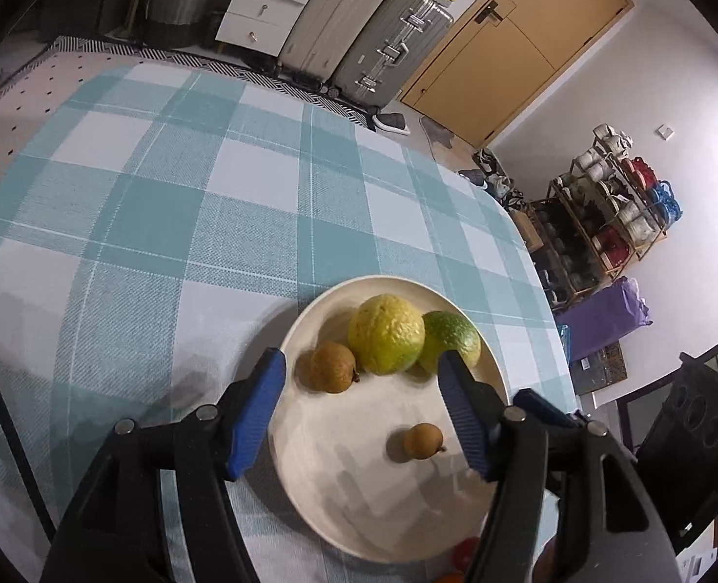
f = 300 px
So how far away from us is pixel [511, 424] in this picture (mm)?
72 millimetres
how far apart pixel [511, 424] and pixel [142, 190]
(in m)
0.241 metres
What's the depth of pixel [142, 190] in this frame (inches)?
6.4 inches
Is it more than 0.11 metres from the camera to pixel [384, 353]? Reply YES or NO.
YES
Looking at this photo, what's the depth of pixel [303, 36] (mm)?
989 millimetres
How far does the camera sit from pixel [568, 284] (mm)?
1326 millimetres
